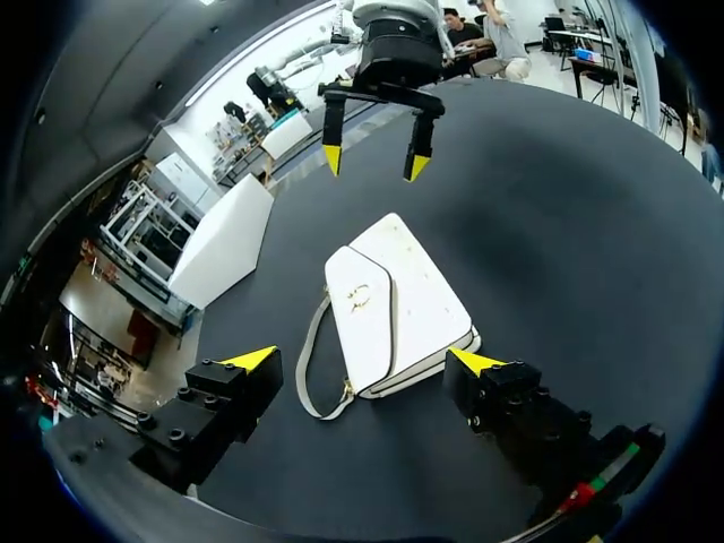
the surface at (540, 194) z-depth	28 centimeters
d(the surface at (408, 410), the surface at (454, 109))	77 centimeters
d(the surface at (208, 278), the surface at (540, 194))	78 centimeters
